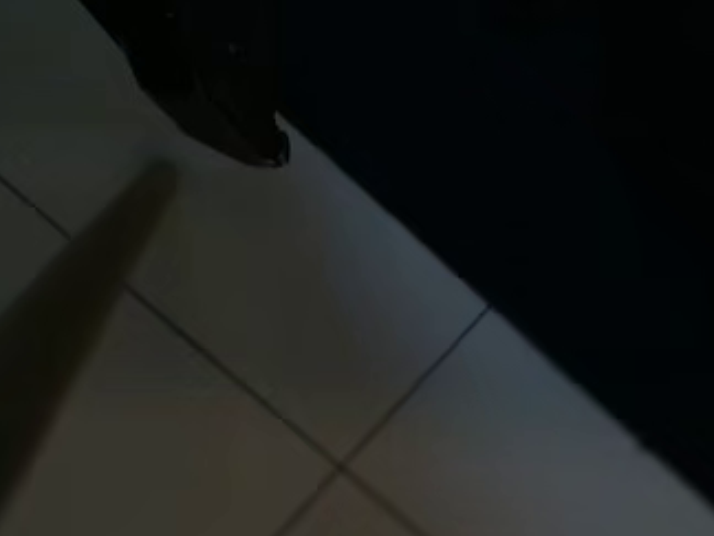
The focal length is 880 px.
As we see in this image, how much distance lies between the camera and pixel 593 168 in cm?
64.8

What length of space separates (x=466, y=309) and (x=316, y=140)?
0.569ft

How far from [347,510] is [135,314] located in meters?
0.232

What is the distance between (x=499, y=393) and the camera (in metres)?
0.689

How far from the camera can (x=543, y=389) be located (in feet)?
2.242

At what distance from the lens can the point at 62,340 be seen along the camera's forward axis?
392mm

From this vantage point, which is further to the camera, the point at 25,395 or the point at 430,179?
the point at 430,179

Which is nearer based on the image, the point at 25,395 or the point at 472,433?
the point at 25,395

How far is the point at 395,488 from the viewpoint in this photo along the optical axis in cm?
71.6

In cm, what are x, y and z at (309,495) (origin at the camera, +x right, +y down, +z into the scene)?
(-3.7, 18.6, 72.7)

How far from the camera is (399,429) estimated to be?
0.705 metres

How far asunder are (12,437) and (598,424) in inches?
18.97

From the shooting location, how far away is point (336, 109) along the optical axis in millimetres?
665

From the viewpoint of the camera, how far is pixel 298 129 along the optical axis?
67.0cm

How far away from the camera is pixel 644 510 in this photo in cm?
69.2

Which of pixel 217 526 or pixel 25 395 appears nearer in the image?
pixel 25 395

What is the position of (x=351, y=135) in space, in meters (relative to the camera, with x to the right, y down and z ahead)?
(-0.003, -0.100, 0.667)

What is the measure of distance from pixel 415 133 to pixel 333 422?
0.239 metres

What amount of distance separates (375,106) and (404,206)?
0.078 m

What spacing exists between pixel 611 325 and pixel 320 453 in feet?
0.837

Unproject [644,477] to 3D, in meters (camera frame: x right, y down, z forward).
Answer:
(0.232, 0.170, 0.686)
